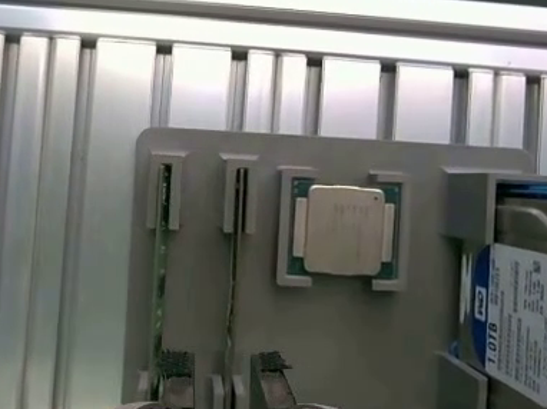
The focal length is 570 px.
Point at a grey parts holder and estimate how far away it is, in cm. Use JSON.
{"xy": [360, 345], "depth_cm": 28.6}
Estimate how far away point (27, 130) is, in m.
0.291
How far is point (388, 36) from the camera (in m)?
0.301
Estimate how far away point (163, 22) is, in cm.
29.7
